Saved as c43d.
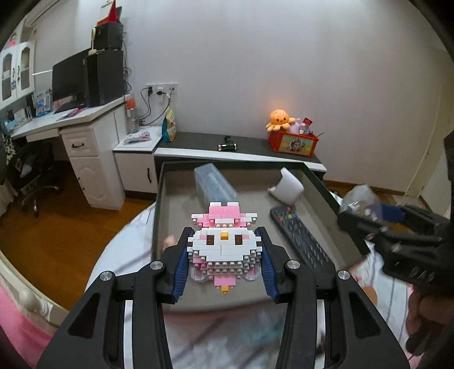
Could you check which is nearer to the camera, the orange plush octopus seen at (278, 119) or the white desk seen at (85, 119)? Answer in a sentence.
The white desk is the nearer one.
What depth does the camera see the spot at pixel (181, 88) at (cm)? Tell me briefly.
Depth: 109.1 cm.
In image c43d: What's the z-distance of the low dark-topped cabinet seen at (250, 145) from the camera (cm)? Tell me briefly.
120.7 cm, roughly.
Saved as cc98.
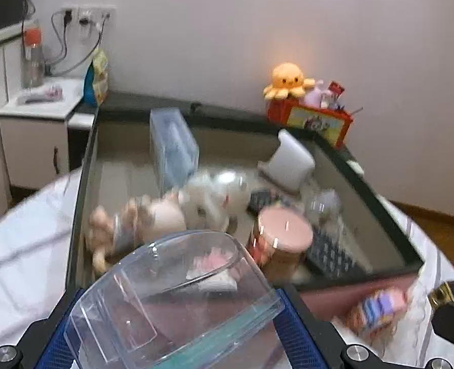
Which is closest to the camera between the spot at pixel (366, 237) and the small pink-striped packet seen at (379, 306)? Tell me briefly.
The small pink-striped packet seen at (379, 306), it seems.
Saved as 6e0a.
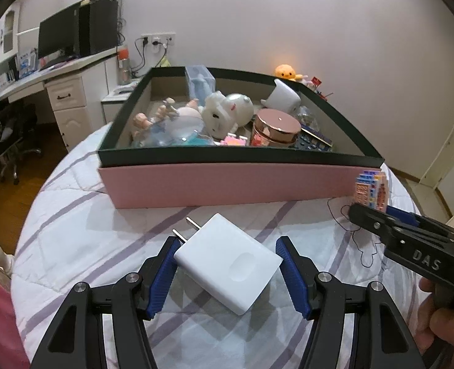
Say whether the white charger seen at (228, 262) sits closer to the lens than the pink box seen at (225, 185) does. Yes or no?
Yes.
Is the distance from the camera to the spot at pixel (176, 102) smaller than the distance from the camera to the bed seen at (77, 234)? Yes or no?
No.
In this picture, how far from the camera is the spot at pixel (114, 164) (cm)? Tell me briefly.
11.1 cm, roughly.
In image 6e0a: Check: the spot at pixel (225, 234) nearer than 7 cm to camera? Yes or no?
No.
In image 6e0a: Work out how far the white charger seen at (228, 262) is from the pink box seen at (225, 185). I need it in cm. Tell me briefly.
Around 6.3 cm, point to point.
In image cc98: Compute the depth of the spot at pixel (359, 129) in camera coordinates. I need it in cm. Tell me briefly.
About 152.7 cm.
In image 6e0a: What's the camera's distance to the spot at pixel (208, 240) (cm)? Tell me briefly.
Roughly 10.0 cm from the viewpoint.
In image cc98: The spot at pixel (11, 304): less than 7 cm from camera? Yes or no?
No.
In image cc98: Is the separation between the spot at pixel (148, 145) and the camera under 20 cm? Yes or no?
No.
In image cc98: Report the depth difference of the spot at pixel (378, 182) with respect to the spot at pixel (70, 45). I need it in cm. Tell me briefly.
By about 58.4 cm.
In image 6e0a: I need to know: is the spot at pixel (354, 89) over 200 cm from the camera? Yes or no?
No.
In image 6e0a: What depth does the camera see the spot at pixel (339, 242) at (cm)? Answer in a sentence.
It's roughly 14.9 cm from the lens.
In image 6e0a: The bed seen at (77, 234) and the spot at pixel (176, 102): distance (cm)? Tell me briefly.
~24.3 cm
